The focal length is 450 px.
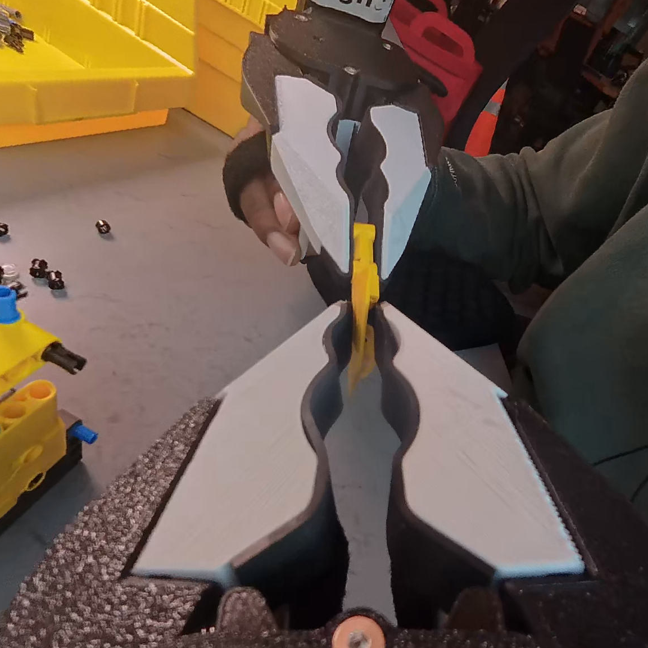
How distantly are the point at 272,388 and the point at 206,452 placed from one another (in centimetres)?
2.1

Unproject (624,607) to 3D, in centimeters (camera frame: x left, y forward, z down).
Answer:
(-4.0, 5.3, 3.8)

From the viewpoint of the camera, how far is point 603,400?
0.795 feet

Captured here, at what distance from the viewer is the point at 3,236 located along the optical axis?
10.75 inches

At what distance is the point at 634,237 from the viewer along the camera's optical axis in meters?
0.268

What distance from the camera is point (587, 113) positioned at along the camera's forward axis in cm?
368.4

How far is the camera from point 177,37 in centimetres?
39.3

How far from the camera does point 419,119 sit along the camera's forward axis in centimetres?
21.0

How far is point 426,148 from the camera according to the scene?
7.74 inches

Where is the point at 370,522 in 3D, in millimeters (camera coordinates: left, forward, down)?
(-25, 216, 100)

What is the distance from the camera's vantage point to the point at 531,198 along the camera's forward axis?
1.282 feet

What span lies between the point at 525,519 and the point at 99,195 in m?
0.337

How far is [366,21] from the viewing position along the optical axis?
241 millimetres

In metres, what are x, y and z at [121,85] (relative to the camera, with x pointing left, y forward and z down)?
(0.135, 0.346, -0.162)
